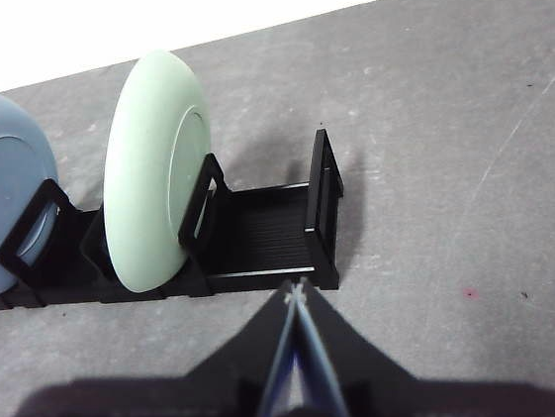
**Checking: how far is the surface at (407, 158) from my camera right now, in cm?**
44.5

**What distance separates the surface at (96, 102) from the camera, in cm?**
75.6

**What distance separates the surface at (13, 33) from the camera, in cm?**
83.3

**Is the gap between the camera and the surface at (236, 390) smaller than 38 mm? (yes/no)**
no

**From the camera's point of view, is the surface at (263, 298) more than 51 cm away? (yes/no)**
no

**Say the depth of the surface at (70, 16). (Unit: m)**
0.795

